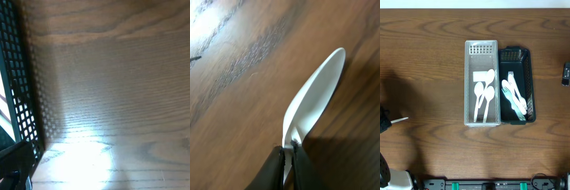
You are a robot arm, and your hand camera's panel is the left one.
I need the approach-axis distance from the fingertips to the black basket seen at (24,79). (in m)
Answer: Approximately 0.170 meters.
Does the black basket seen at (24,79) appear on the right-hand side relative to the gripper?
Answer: No.
